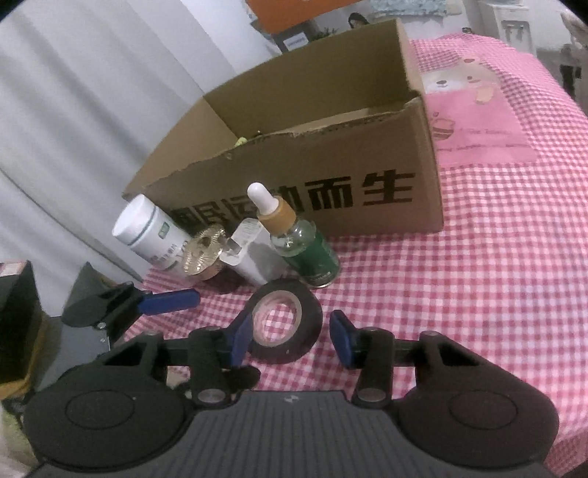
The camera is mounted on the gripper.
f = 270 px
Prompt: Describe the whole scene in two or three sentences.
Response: A black robot gripper reaches over a table covered with a red and white checked cloth, with a dark ring-shaped object between its fingers. Just beyond it are a green dropper bottle, a small white item, a round metallic object and a white cylindrical container. Behind them is an open brown cardboard box with dark characters printed on its side.

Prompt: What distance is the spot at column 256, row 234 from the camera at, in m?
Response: Depth: 0.205 meters.

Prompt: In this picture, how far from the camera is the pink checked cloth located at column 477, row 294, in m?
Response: Approximately 0.141 meters.

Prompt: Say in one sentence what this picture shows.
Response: A black gripper is positioned around a dark ring on a checked tablecloth, with a few small items and an open cardboard box nearby.

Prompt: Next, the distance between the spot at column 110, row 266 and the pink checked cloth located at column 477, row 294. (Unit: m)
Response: It comes to 1.189 meters.

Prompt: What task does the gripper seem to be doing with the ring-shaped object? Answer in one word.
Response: Grasping

